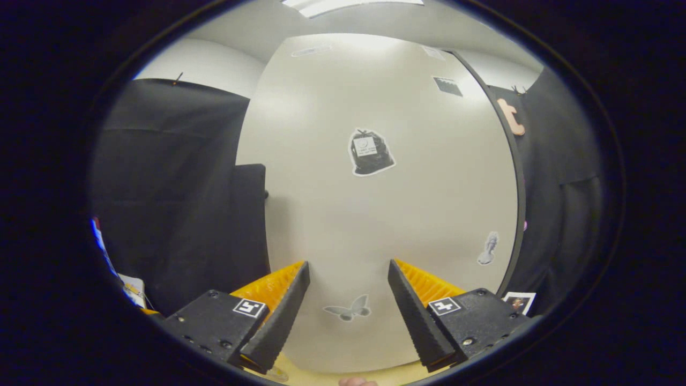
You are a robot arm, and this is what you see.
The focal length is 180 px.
Prompt: Taking depth into account, what's the distance between the point at x=283, y=280 and the point at x=267, y=130? Reply in plain English.
Response: approx 16.5 cm

Prompt: From where this photo was taken, how far away is the point at x=360, y=320? Reply in plain English.
Response: I'd estimate 14.2 cm.

Prompt: nearer the camera? the point at x=341, y=282 or the point at x=283, y=280
Reply in plain English.
Response: Closer: the point at x=283, y=280

Prompt: Estimate depth: the point at x=333, y=294. Reply in plain English.
Response: The point at x=333, y=294 sits about 14.6 cm away.

Prompt: distance camera the point at x=398, y=120
Reply in plain English.
Response: The depth is 16.8 cm.

Prompt: please estimate depth for the point at x=390, y=172
Reply in plain English.
Response: Approximately 16.0 cm.

